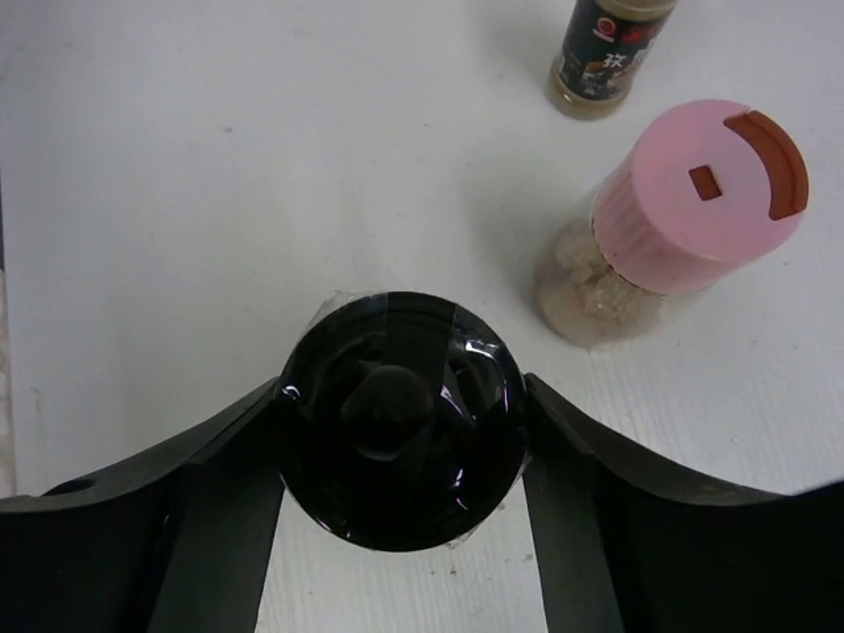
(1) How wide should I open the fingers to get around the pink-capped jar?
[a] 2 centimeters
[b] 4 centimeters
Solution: b
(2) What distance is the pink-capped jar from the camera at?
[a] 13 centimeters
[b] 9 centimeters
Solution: a
